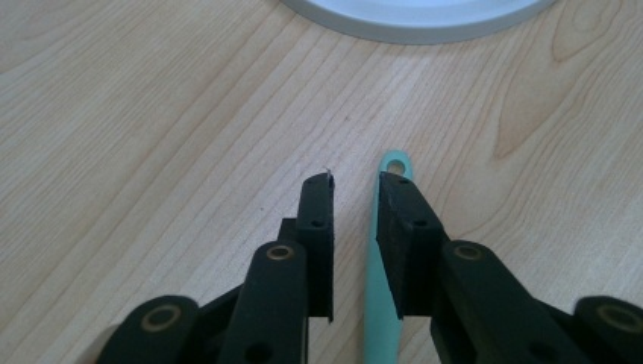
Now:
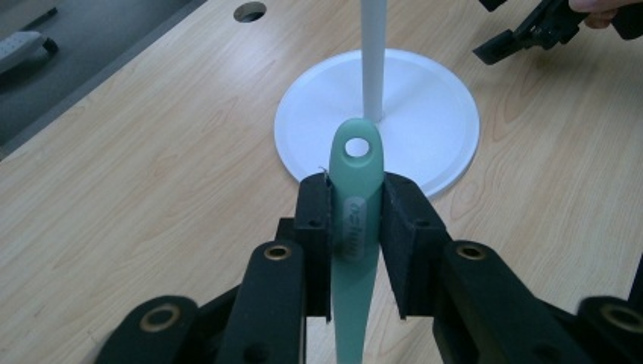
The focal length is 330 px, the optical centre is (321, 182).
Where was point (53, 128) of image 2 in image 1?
out of view
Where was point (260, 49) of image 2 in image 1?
out of view
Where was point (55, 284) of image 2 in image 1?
out of view
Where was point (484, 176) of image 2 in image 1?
out of view
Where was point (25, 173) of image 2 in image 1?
out of view
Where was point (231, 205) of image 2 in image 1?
[142, 21]
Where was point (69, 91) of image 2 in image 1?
out of view
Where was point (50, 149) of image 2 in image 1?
out of view
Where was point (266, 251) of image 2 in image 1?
on the gripper
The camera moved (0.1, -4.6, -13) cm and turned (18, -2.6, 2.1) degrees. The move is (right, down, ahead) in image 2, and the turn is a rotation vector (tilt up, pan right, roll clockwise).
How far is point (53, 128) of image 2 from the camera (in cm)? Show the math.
In image 1: out of view, so can't triangulate
Depth: about 41.0 cm
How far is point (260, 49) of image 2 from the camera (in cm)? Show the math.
In image 1: out of view, so can't triangulate
Depth: about 43.1 cm
